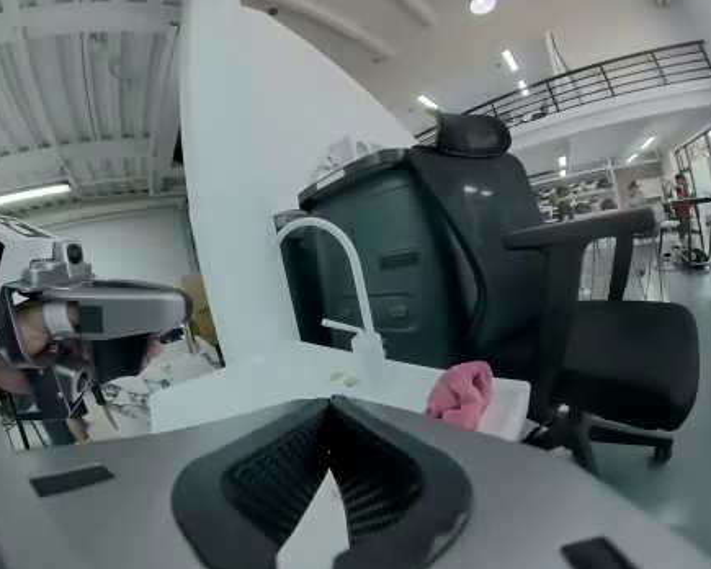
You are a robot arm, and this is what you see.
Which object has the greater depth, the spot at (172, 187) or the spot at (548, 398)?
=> The spot at (172, 187).
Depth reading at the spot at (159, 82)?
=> ~117 centimeters.
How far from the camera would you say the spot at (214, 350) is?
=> ~87 centimeters.
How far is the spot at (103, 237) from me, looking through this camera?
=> ~250 centimeters.
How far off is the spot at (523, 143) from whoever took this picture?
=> ~419 centimeters.
